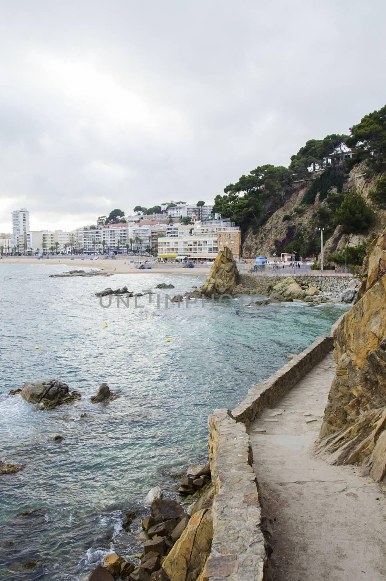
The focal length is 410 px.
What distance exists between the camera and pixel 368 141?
5865 cm

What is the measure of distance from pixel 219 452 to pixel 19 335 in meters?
27.5

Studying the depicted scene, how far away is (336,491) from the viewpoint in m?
6.37

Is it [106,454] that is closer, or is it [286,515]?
[286,515]

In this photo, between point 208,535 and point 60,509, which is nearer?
point 208,535

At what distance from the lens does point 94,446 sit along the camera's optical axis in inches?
506

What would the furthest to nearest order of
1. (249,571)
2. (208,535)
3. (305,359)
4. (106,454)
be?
(305,359)
(106,454)
(208,535)
(249,571)

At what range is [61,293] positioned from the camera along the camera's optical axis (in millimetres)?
60980

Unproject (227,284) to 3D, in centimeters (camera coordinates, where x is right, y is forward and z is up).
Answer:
(458, 5458, 72)

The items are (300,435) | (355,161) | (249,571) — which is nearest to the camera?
(249,571)

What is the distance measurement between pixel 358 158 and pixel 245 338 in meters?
44.4

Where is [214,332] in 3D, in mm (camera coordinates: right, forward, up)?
(1525, 29994, -3031)

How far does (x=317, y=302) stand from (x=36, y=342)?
28349 millimetres

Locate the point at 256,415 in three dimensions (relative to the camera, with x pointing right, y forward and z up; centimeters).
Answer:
(165, 1079, -329)

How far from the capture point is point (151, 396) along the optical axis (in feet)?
56.1

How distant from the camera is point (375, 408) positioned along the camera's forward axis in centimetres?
766

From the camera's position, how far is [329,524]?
18.4ft

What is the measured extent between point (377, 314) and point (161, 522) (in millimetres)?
6101

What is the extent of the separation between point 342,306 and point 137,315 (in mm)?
19973

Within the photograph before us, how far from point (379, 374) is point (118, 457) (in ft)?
26.7

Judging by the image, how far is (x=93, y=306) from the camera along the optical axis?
46881 millimetres

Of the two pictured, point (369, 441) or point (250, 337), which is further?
point (250, 337)

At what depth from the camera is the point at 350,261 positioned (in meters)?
48.9
